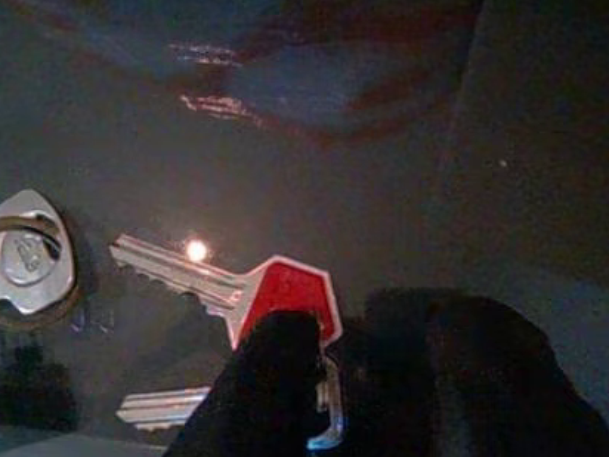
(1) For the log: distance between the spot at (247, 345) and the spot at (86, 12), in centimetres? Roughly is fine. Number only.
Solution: 8
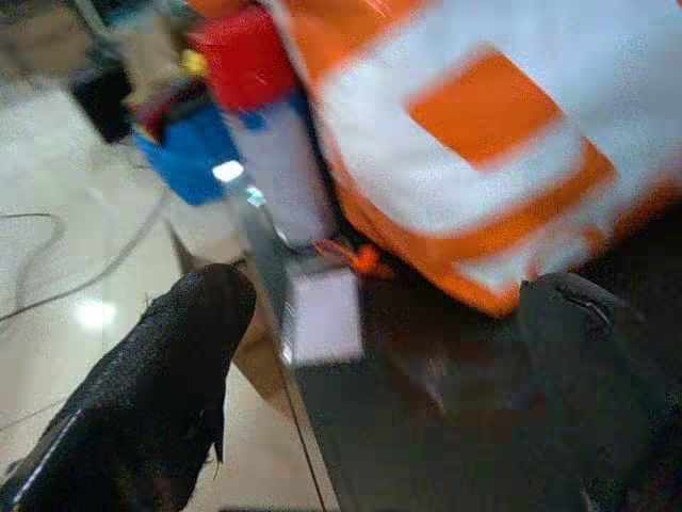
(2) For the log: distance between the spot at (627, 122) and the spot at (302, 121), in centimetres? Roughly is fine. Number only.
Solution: 20
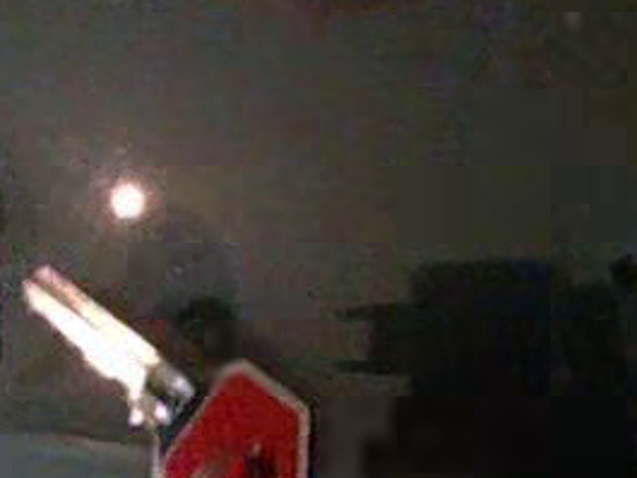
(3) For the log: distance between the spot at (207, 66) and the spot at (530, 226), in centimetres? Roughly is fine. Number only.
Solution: 5
